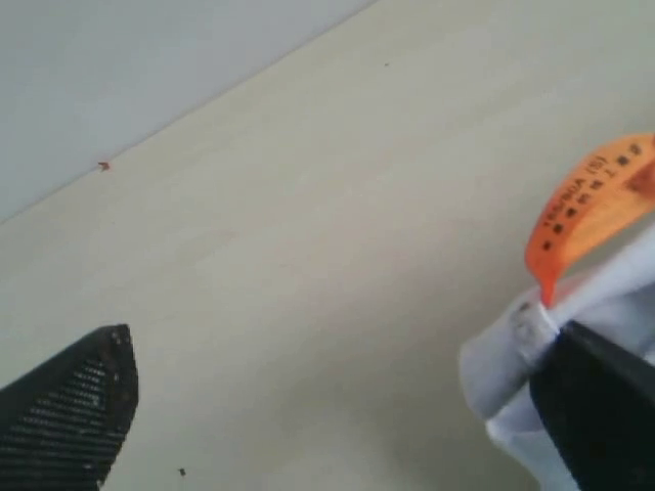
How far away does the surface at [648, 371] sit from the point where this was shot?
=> 0.088 m
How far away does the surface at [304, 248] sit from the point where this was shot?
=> 0.249 m
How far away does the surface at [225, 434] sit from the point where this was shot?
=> 0.230 m
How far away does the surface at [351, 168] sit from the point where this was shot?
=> 0.254 m
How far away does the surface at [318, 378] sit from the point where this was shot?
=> 0.220 m
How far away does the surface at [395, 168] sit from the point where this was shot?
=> 0.243 m
